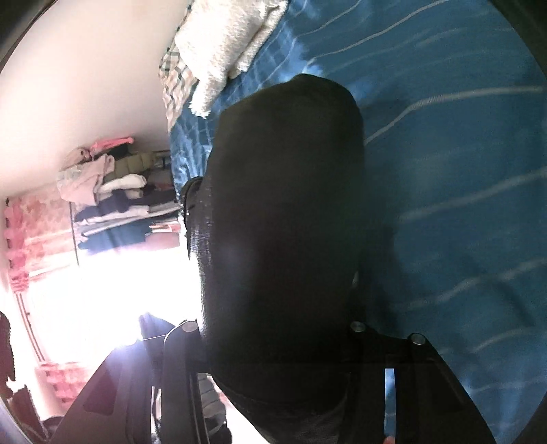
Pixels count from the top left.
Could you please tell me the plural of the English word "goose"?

Geese

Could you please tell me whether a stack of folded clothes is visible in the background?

Yes, a stack of folded clothes is visible in the background.

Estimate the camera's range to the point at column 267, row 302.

~7.7 cm

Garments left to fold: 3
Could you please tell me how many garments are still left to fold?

3 garments

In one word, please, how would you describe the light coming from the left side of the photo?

Bright

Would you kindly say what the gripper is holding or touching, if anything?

A piece of black fabric

